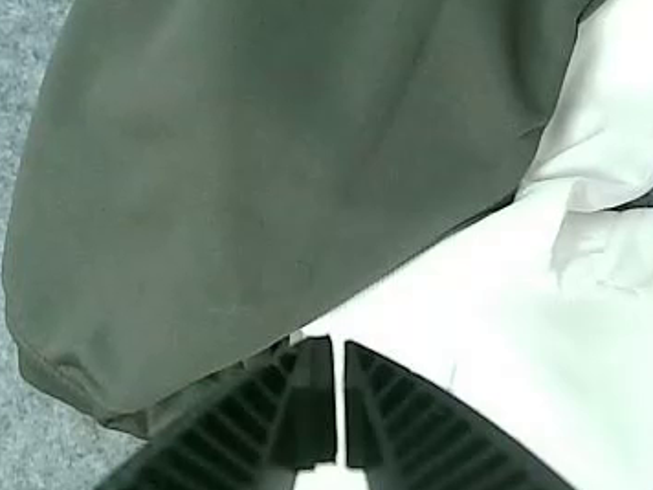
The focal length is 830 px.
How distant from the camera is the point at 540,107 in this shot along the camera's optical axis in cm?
22.9

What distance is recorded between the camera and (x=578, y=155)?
24.2 cm

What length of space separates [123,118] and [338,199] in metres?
0.074

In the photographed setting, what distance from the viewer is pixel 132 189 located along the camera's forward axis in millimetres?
257

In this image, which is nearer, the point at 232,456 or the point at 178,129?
the point at 232,456

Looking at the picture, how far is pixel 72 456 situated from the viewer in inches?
12.02

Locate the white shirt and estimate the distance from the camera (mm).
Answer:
(586, 345), 247 mm

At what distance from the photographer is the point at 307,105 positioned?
0.771 feet

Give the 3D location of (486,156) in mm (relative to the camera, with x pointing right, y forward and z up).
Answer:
(46, 232, 25)

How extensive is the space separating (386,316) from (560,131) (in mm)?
79

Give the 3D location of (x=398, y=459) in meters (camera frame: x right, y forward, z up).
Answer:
(0.009, 0.103, -0.027)

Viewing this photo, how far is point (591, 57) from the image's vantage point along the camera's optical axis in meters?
0.248

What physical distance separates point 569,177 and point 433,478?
0.518 feet

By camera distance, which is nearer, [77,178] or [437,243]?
[437,243]

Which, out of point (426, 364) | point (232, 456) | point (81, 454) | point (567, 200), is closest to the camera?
point (232, 456)

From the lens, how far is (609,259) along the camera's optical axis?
9.35 inches

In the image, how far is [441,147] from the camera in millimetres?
234

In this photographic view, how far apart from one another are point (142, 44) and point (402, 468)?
0.632 ft

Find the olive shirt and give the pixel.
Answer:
(312, 72)
